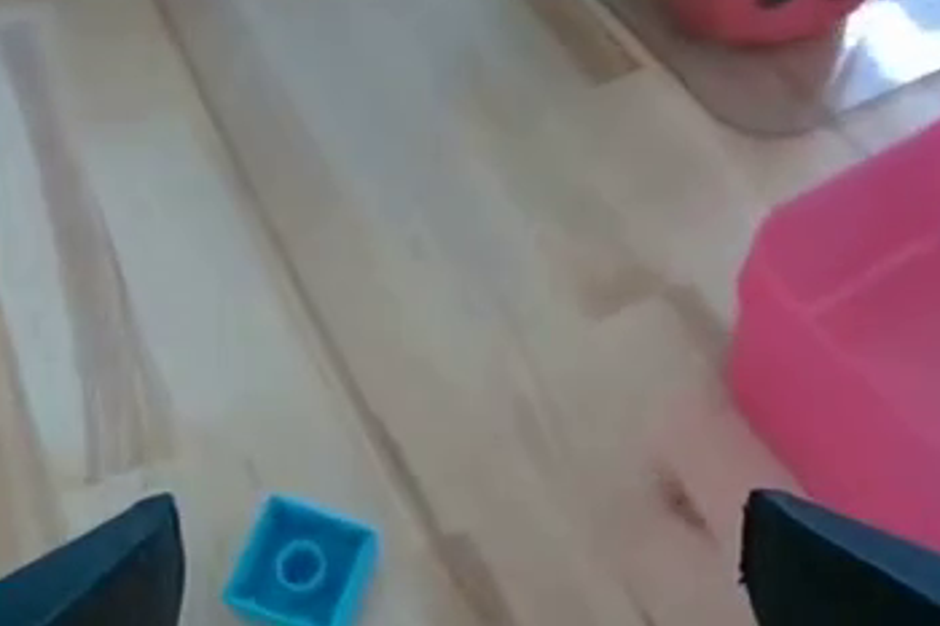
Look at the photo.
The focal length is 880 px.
### What is the lateral distance, with direction, from the gripper tips to the small blue brick in cm?
Left: 3.6 centimetres.

### Which direction, up or down in its own view, must the hand go to point right at the small blue brick?
Down.

### How far is it, along the gripper's heading, from the fingertips to the small blue brick in cm?
11.2 centimetres.

